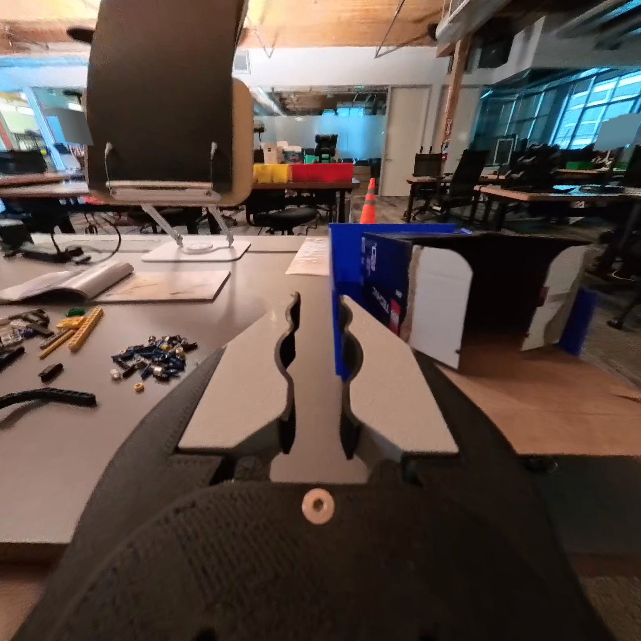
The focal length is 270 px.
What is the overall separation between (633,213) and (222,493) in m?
2.461

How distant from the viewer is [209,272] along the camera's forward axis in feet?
1.735

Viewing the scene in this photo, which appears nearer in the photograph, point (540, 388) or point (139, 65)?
point (540, 388)

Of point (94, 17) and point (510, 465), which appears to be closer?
point (510, 465)

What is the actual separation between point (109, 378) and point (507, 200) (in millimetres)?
2494

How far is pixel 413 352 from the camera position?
94 mm

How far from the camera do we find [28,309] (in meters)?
0.406

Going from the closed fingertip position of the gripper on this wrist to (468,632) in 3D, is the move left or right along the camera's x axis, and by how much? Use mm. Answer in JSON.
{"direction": "right", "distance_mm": 20}

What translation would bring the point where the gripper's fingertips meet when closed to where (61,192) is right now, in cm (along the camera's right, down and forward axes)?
(-166.6, -80.6, 157.6)

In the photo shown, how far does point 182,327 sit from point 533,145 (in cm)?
262.6

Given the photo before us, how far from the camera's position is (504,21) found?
486.6 centimetres

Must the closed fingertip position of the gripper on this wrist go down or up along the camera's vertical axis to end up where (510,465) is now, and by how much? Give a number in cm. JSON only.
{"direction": "down", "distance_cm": 4.7}

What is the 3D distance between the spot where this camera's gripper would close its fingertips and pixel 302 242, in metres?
0.625

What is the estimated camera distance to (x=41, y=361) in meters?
0.302

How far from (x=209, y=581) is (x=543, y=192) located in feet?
8.174

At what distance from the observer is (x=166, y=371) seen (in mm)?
280

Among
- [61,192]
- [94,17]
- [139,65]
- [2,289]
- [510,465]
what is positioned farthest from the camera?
[94,17]

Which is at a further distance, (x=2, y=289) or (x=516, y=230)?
(x=516, y=230)

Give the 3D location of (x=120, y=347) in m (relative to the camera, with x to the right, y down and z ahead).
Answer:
(-0.241, 0.032, 0.324)

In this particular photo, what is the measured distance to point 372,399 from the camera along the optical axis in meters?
0.076

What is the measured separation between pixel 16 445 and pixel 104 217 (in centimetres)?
383.2

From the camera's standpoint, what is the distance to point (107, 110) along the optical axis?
0.519 meters

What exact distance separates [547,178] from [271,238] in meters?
2.226

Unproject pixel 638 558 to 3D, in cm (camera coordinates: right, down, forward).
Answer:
(18.3, 13.7, 15.5)

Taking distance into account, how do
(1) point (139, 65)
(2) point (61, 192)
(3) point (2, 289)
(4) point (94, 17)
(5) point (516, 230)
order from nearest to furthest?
(3) point (2, 289), (1) point (139, 65), (2) point (61, 192), (5) point (516, 230), (4) point (94, 17)

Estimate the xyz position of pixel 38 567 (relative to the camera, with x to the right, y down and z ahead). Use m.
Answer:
(-0.166, 0.145, 0.158)

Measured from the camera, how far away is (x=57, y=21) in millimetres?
4557
